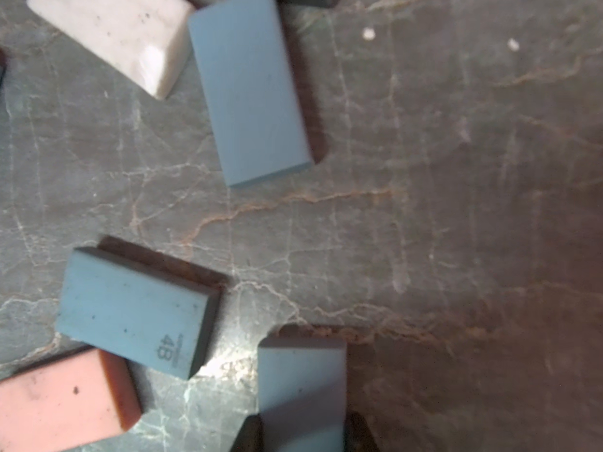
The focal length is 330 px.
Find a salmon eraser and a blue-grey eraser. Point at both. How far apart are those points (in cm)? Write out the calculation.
Salmon eraser: at (64, 405), depth ≈ 9.8 cm
Blue-grey eraser: at (235, 31), depth ≈ 8.7 cm
Offset in the image plane ≈ 11.2 cm
Depth offset = 9.8 - 8.7 = 1.1 cm
Straight-line distance = √(offset in the image plane² + depth offset²) = √(11.2² + 1.1²) = 11.3 cm
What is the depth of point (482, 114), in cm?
8.9
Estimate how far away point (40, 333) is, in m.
0.110
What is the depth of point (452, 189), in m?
0.091
